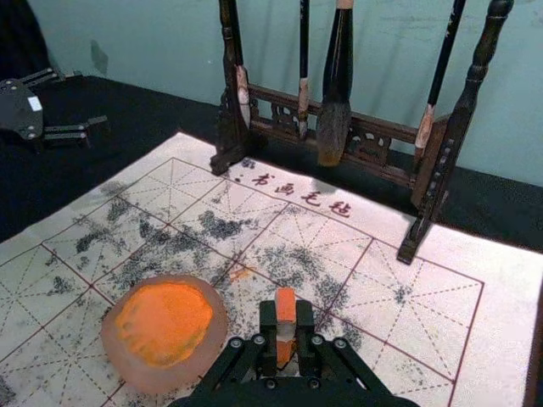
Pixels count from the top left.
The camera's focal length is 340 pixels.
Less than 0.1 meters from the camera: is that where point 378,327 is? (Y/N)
N
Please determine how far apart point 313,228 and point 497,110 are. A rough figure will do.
approx. 0.24 meters
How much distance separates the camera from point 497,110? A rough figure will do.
approx. 0.35 meters
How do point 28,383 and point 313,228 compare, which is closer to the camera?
point 28,383
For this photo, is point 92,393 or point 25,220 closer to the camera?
point 92,393
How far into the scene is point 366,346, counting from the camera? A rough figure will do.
approx. 0.25 meters
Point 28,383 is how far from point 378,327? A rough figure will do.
approx. 0.27 meters
